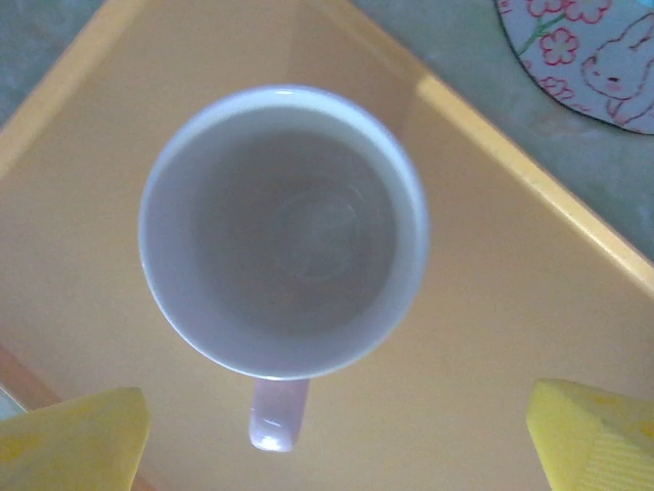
The alignment correction needed for the round coaster @ (587, 50) in the end effector's frame is 13 cm to the right and 8 cm up.
Along the tool axis, the round coaster @ (587, 50) sits beyond the tool tip by 16 cm.
